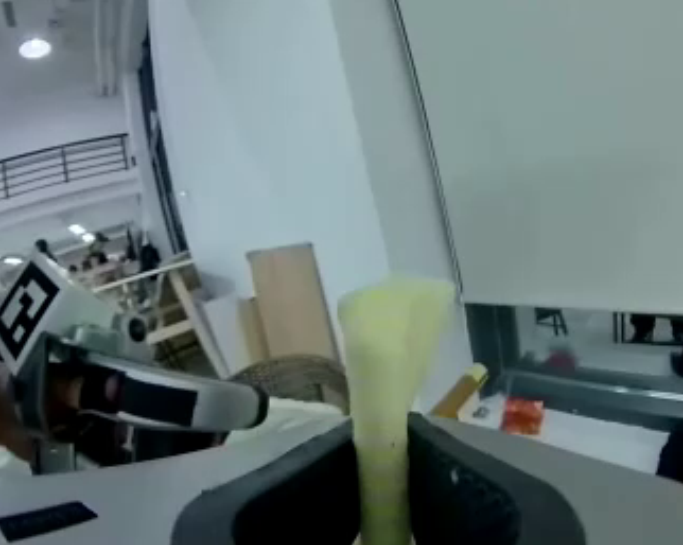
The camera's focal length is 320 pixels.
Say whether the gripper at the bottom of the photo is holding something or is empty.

The gripper is holding something between its fingers.

the depth at the surface at (281, 255)? Tell me briefly.

That's 117.5 cm.

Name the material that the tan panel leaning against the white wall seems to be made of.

Wood

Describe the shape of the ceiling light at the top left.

The ceiling light looks round.

